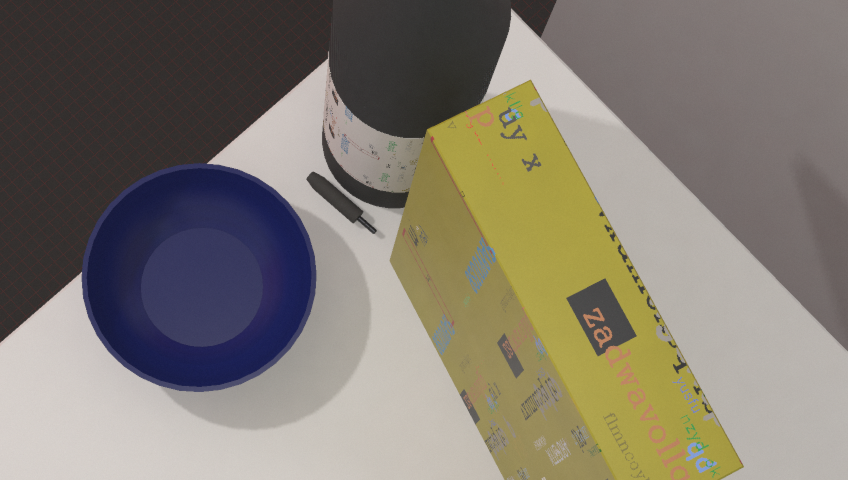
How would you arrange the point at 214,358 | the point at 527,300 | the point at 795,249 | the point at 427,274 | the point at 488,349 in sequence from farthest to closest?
the point at 795,249 → the point at 214,358 → the point at 427,274 → the point at 488,349 → the point at 527,300

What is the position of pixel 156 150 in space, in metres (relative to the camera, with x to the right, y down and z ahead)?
(-0.270, -0.090, 1.792)

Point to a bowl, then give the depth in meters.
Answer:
(199, 277), 1.065 meters

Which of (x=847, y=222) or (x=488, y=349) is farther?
(x=847, y=222)

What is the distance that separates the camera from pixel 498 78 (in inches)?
43.80

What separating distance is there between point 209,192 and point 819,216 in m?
0.659

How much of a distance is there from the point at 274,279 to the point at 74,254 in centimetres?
74.4

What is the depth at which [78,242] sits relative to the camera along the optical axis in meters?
1.765

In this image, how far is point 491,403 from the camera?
3.205ft

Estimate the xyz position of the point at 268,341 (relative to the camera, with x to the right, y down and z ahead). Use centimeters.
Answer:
(-9.2, 6.0, 104.6)

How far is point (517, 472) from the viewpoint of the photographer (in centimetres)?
100.1

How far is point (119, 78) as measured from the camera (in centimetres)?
180.5

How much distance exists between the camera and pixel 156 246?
1067 millimetres

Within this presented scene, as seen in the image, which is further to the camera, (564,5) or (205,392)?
(564,5)

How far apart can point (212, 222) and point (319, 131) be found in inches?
3.47

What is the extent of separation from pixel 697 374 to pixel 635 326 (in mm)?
302

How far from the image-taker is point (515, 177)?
802mm

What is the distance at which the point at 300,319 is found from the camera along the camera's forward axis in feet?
3.393
